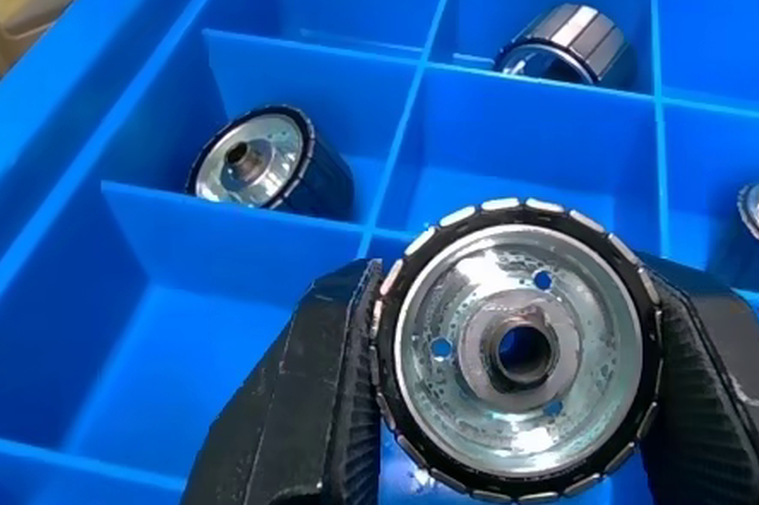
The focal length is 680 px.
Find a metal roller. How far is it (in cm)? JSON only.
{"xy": [518, 350], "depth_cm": 8.2}
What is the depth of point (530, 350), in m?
0.082
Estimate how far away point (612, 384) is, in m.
0.080
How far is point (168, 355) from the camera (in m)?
0.140
